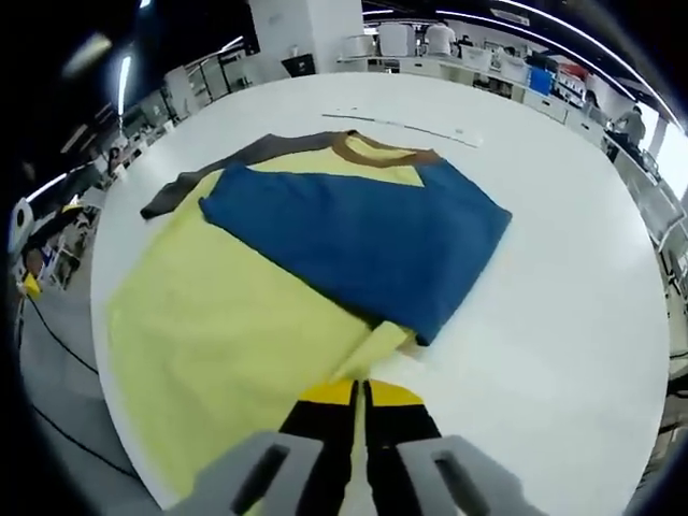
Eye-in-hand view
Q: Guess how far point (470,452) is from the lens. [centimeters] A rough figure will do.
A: Depth: 5 cm.
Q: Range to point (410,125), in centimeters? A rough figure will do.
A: It's 30 cm away.
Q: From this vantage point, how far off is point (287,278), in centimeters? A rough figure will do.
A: I'd say 16 cm.
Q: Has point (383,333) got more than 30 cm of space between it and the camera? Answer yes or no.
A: no
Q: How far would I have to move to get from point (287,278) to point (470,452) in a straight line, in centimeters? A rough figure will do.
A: Just about 15 cm.
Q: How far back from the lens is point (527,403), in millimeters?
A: Depth: 95 mm.
